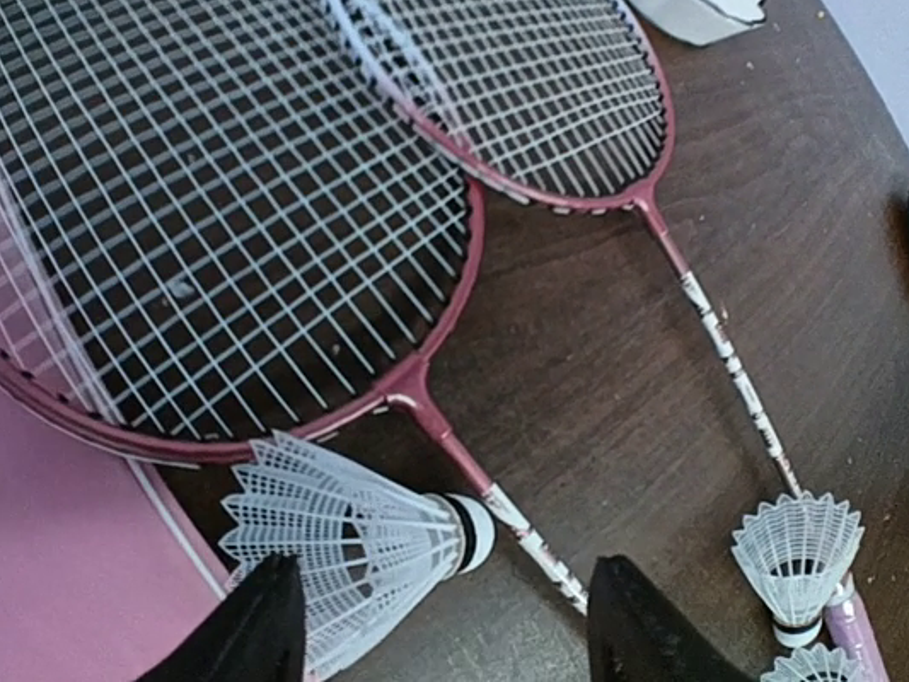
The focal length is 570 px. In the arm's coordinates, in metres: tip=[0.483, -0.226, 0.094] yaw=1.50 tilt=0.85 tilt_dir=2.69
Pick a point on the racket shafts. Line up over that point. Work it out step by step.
Racket shafts: at (720, 333)
Spot straight below the gripper: (385, 564)
Offset right in the picture ≈ 0.172 m
Offset up in the picture ≈ 0.085 m
Picture right, in the arm's axes = (cos(yaw), sin(yaw)) = (cos(1.50), sin(1.50)) = (0.071, 0.997)
Picture up, in the arm's axes = (-sin(yaw), cos(yaw)) = (-0.997, 0.071)
Move = offset right · picture right + offset up · picture up = 0.172 · (0.071, 0.997) + 0.085 · (-0.997, 0.071) = (-0.073, 0.178) m
New position = tip + move = (0.483, -0.226) + (-0.073, 0.178) = (0.410, -0.048) m
Length of the move = √((-0.073)² + 0.178²) = 0.192 m
Lined up before the move (within 0.02 m)? 0.192 ≥ 0.02, so no
